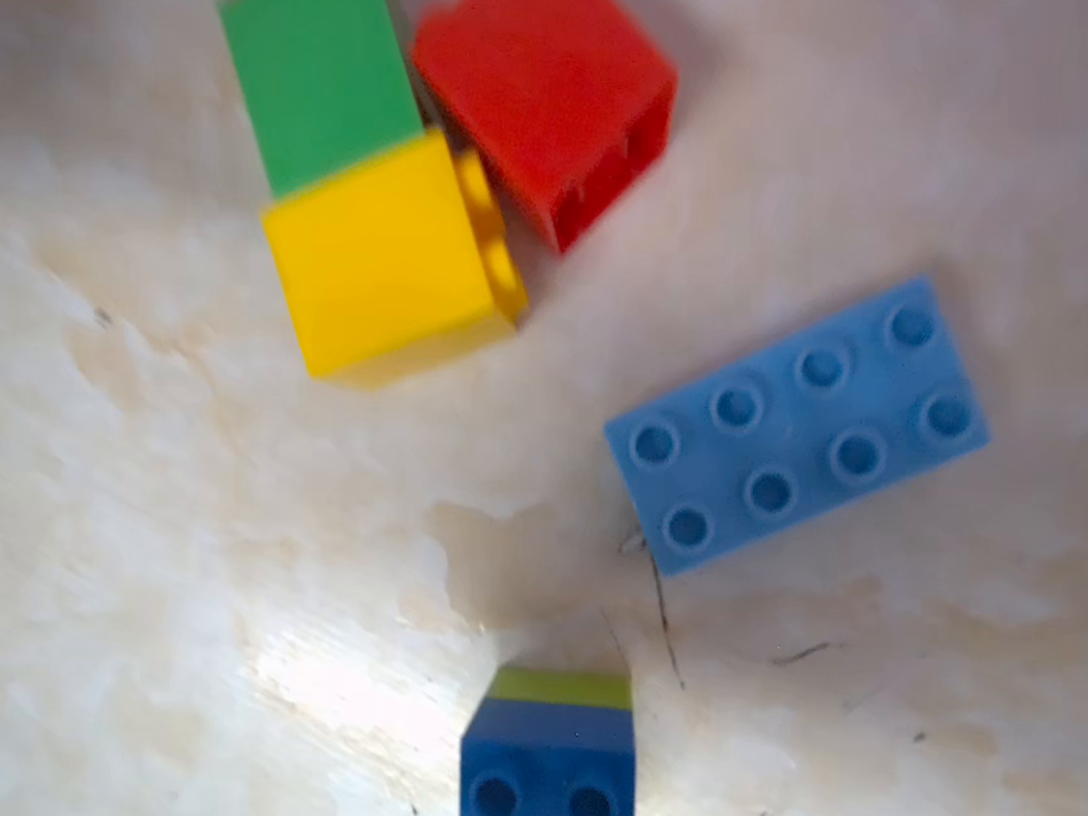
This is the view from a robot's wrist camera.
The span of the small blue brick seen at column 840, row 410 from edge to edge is 0.031 meters.
